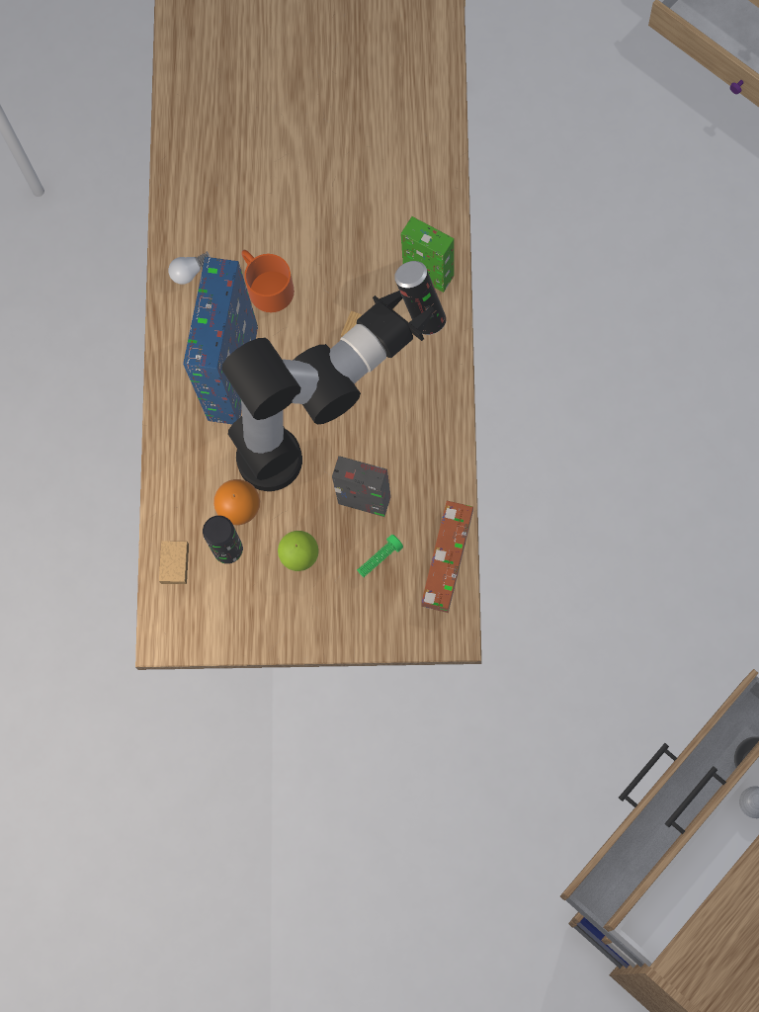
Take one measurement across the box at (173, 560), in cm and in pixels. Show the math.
Actual size ≈ 7.4 cm
Edge pixels: (172, 583), (175, 540)
Size in the image = √((175 - 172)² + (583 - 540)²) = 43 px
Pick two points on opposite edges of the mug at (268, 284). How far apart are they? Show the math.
Actual size ≈ 10.5 cm
Edge pixels: (262, 254), (275, 312)
Size in the image = √((275 - 262)² + (312 - 254)²) = 59 px
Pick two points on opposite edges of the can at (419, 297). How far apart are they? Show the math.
Actual size ≈ 5.0 cm
Edge pixels: (406, 303), (435, 291)
Size in the image = √((435 - 406)² + (303 - 291)²) = 31 px
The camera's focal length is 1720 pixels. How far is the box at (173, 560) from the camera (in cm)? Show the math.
Distance = focal length · actual size / size in the image = 1720 · 7.4 / 43 = 296.0 cm
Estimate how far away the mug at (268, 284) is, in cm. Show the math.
Distance = focal length · actual size / size in the image = 1720 · 10.5 / 59 = 306.1 cm
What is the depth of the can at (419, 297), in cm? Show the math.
Distance = focal length · actual size / size in the image = 1720 · 5.0 / 31 = 277.4 cm
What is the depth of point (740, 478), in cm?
382.1
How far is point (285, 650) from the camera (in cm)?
293.7
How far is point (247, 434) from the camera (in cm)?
283.0
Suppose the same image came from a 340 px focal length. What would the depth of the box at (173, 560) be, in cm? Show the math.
Distance = focal length · actual size / size in the image = 340 · 7.4 / 43 = 58.5 cm
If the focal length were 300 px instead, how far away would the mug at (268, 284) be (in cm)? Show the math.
Distance = focal length · actual size / size in the image = 300 · 10.5 / 59 = 53.4 cm
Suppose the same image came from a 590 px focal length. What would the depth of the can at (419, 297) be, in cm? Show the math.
Distance = focal length · actual size / size in the image = 590 · 5.0 / 31 = 95.2 cm
